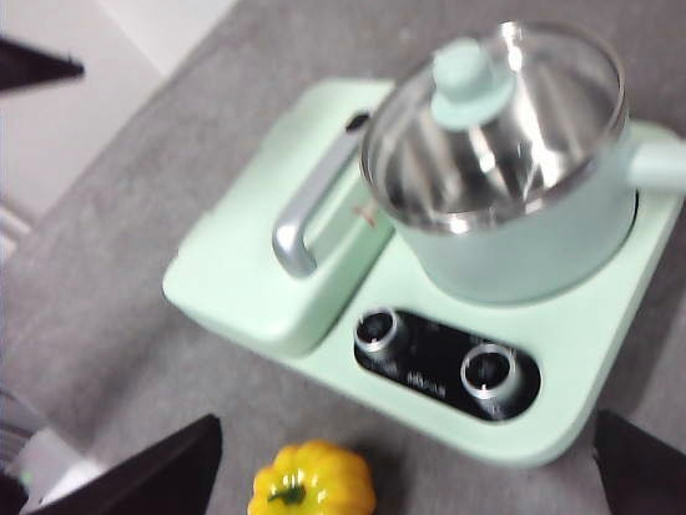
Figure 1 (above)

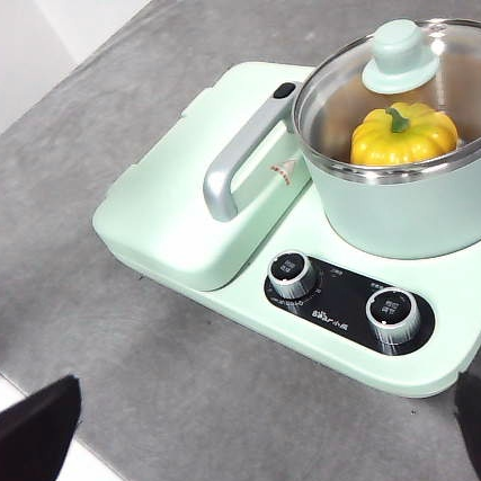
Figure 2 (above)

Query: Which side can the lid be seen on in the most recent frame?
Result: Right.
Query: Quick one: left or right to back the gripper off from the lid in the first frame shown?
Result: Left.
